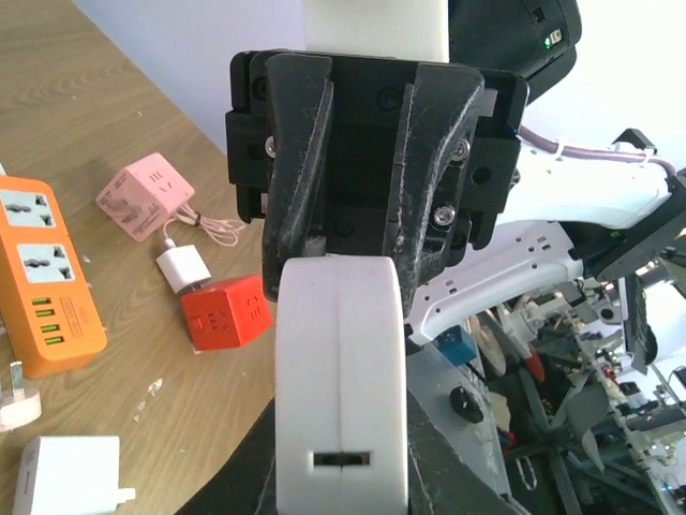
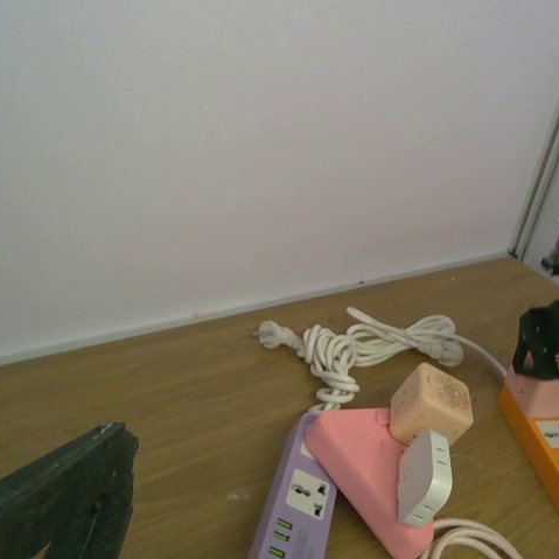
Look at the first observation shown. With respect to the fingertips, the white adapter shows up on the left side of the frame.
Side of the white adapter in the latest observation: right.
